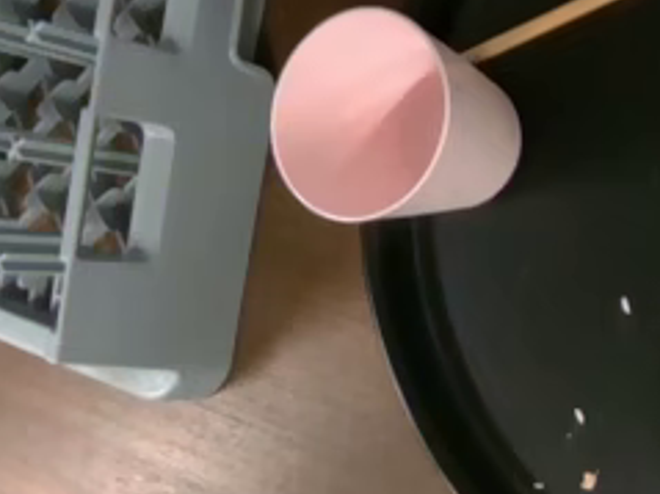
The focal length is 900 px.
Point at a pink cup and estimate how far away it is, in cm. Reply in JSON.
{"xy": [393, 117], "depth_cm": 36.2}
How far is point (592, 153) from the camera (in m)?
0.370
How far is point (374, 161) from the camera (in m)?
0.356
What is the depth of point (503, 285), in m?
0.387
